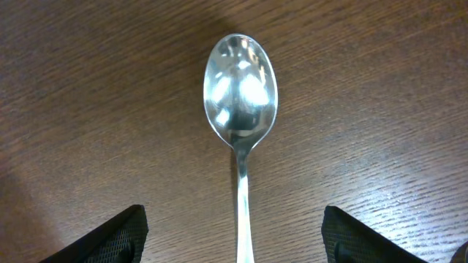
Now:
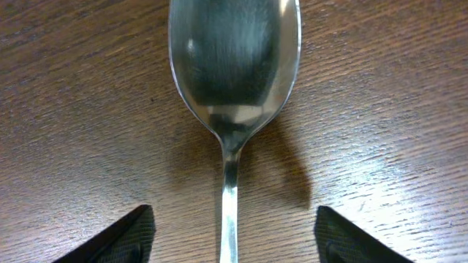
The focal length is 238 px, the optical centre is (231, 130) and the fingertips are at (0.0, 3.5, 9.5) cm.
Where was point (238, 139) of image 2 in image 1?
[246, 147]
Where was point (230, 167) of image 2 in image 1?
[242, 167]
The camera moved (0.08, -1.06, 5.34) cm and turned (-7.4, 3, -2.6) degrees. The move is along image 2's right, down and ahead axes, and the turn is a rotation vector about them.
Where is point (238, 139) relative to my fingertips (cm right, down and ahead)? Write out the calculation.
Same point in image 1: (246, 147)
Lens distortion: small
Without the rotation = (246, 147) rotated by (7.4, -3, 2.6) degrees = (233, 117)
Shift in y = 117 - 139 = -22 px
Pixels from centre = 117 - 130 = -13 px
Depth = (focal length * move down - pixels from centre * move ahead) / shift = (238 * (-1.06) - (-13) * 5.34) / (-22) = (-252.28 - (-69.42)) / (-22) = -182.86 / (-22) = 8.3 cm
Right of the camera = (x - centre x) * depth / focal length = (238 - 231) * 8.3 / 238 = 0.2 cm
Down from the camera = (y - centre y) * depth / focal length = (139 - 130) * 8.3 / 238 = 0.3 cm
From the fingertips = (right, down, depth) - fingertips = (0.2, 0.3, 8.3) - (0.0, 3.5, 9.5) = (0.2, -3.2, -1.2) cm
Between the fingers? no
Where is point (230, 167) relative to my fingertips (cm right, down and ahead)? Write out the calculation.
Same point in image 1: (242, 167)
Lens distortion: small
Without the rotation = (242, 167) rotated by (7.4, -3, 2.6) degrees = (228, 136)
Shift in y = 136 - 167 = -31 px
Pixels from centre = 136 - 130 = 6 px
Depth = (focal length * move down - pixels from centre * move ahead) / shift = (238 * (-1.06) - 6 * 5.34) / (-31) = (-252.28 - 32.04) / (-31) = -284.32 / (-31) = 9.2 cm
Right of the camera = (x - centre x) * depth / focal length = (230 - 231) * 9.2 / 238 = 0.0 cm
Down from the camera = (y - centre y) * depth / focal length = (167 - 130) * 9.2 / 238 = 1.4 cm
From the fingertips = (right, down, depth) - fingertips = (0.0, 1.4, 9.2) - (0.0, 3.5, 9.5) = (0.0, -2.1, -0.3) cm
Between the fingers? no
